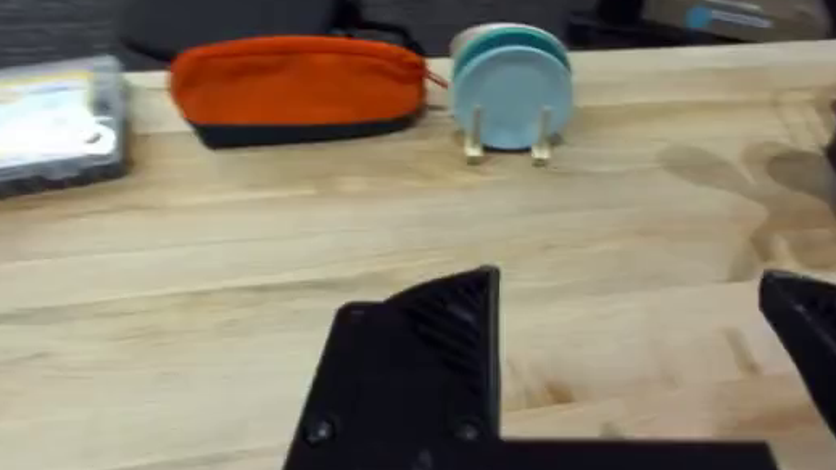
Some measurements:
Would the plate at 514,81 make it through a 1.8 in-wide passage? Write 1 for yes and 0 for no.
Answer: 0
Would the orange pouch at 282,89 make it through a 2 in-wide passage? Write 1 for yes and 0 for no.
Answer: 0
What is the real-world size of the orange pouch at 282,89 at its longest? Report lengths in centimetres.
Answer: 23.4 cm.
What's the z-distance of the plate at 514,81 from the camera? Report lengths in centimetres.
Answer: Maybe 53.9 cm.
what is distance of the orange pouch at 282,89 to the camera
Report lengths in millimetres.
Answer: The depth is 551 mm.
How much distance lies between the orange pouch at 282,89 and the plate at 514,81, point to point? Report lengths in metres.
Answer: About 0.218 m apart.
